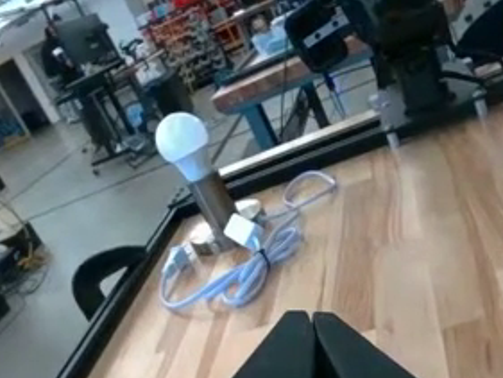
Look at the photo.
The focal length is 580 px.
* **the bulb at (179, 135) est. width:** 0.055m.
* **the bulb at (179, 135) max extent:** 0.077m.
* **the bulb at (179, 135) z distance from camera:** 0.648m.
